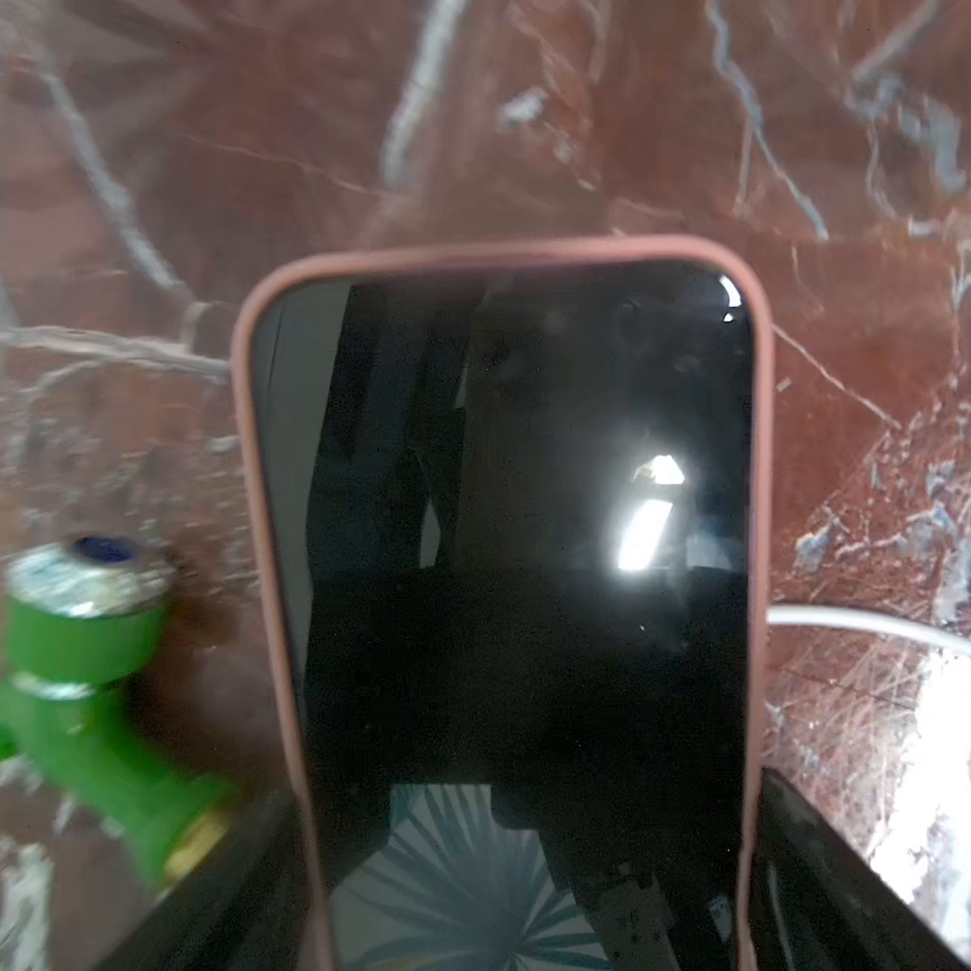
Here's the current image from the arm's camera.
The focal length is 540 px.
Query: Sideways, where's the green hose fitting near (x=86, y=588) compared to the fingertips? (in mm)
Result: Just about 121 millimeters to the left.
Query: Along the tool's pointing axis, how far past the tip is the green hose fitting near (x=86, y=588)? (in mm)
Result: 58 millimeters along the approach axis.
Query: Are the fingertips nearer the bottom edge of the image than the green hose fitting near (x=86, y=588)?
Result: Yes.
